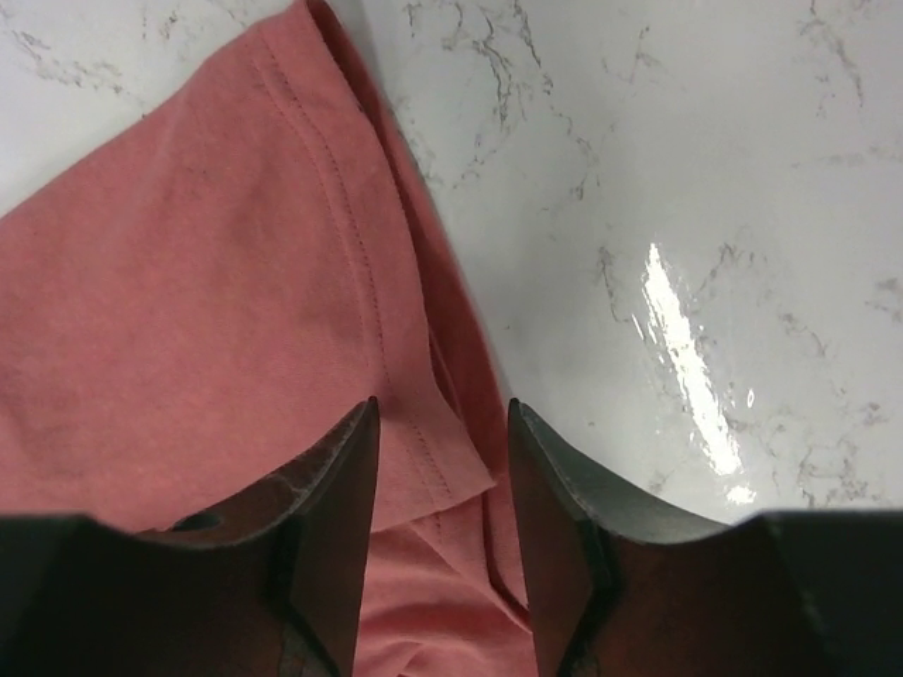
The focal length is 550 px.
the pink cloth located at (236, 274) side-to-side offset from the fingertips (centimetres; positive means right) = -6.4
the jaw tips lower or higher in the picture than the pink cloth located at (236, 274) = lower
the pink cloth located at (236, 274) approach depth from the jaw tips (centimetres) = 4.5
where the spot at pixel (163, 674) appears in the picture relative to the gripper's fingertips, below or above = below
